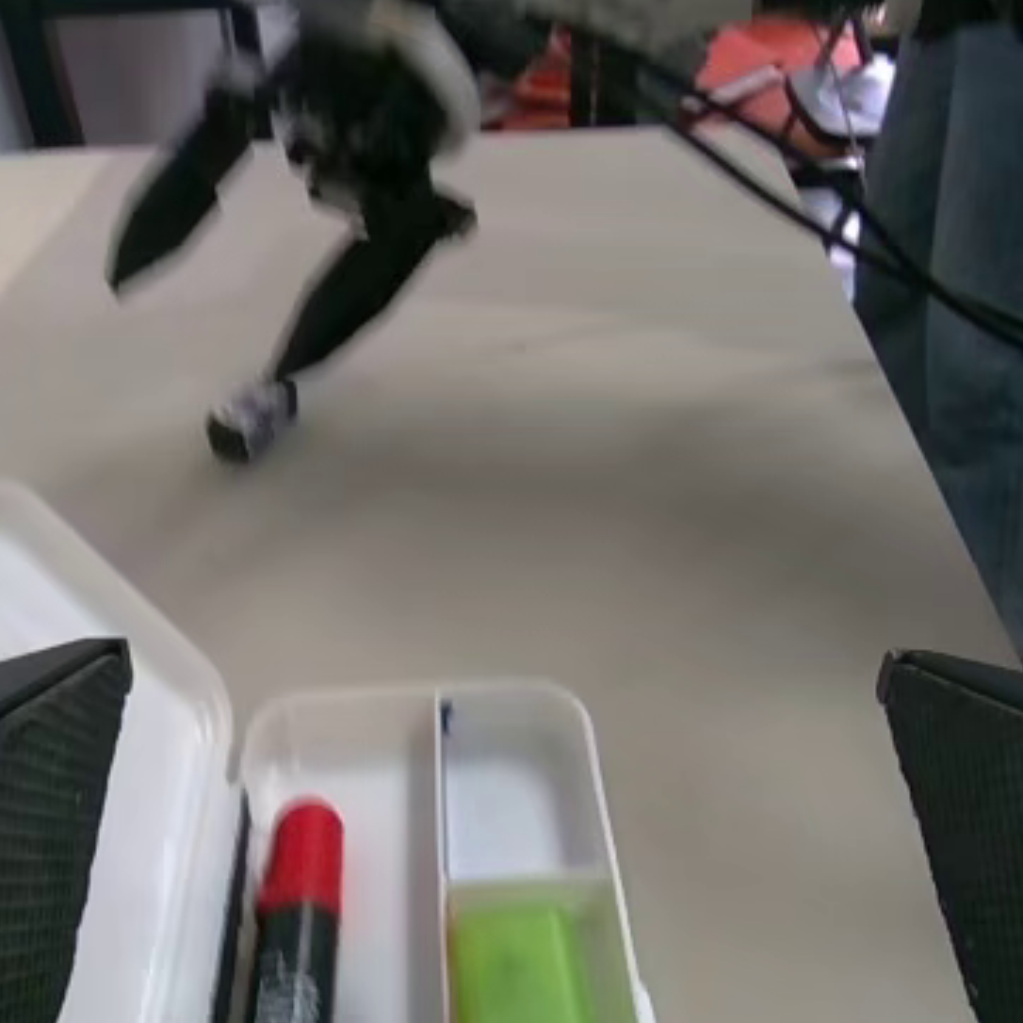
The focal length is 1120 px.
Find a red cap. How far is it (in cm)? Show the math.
Pixel: (306, 840)
Edge pixels: (271, 855), (339, 858)
Size in the image = √((339 − 271)² + (858 − 855)²) = 68 px
Real size ≈ 1.5 cm
Distance = focal length × real size / size in the image = 1120 × 1.5 / 68 = 24.7 cm
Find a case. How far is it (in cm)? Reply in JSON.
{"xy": [464, 789], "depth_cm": 27.1}
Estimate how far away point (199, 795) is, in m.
0.258
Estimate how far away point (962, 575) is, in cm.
33.0
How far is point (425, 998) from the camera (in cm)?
23.0
